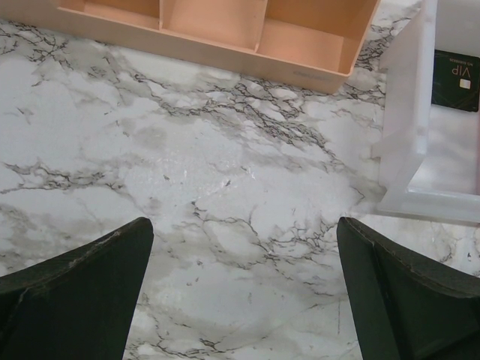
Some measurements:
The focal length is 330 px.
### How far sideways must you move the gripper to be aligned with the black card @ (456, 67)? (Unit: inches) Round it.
8 inches right

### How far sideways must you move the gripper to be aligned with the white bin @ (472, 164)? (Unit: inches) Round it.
8 inches right

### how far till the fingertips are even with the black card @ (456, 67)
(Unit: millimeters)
214 millimeters

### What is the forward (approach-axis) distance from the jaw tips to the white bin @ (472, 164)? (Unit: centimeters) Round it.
13 centimeters

